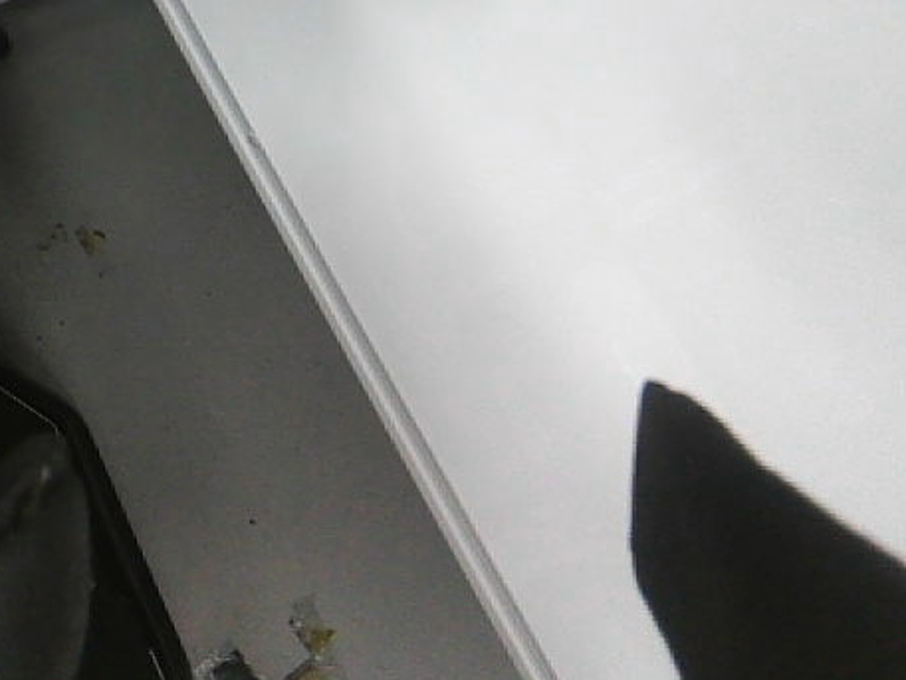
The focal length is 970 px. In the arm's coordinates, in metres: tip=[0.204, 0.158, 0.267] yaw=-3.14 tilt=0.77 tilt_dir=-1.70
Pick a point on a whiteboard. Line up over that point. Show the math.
Whiteboard: at (579, 94)
Going straight down, the gripper lands at: (248, 638)
Gap right in the picture ≈ 0.102 m
Gap up in the picture ≈ 0.168 m
Picture right, in the arm's axes = (cos(yaw), sin(yaw)) = (cos(-3.14), sin(-3.14)) = (-1.000, -0.002)
Picture up, in the arm's axes = (-sin(yaw), cos(yaw)) = (0.002, -1.000)
Move = gap right × picture right + gap up × picture up = 0.102 × (-1.000, -0.002) + 0.168 × (0.002, -1.000) = (-0.102, -0.168) m
New position = tip + move = (0.204, 0.158) + (-0.102, -0.168) = (0.102, -0.010) m
Distance to move = √((-0.102)² + (-0.168)²) = 0.197 m
Lined up already (within 0.02 m)? 0.197 ≥ 0.02, so no
